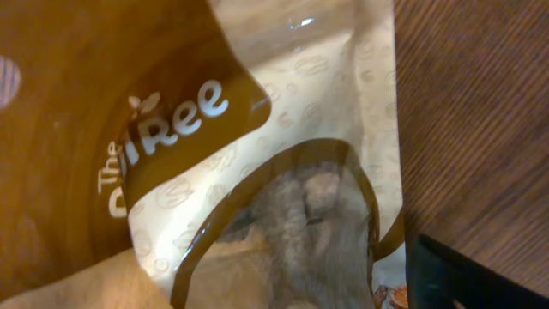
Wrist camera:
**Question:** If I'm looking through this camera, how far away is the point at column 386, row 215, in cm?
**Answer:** 10.6 cm

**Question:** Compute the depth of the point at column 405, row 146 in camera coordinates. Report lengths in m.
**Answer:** 0.102 m

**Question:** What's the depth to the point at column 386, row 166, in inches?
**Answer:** 3.9 in

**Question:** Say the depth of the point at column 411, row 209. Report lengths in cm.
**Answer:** 11.0 cm

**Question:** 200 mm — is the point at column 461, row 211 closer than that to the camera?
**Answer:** yes

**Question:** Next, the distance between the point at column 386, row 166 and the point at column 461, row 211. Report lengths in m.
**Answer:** 0.041 m

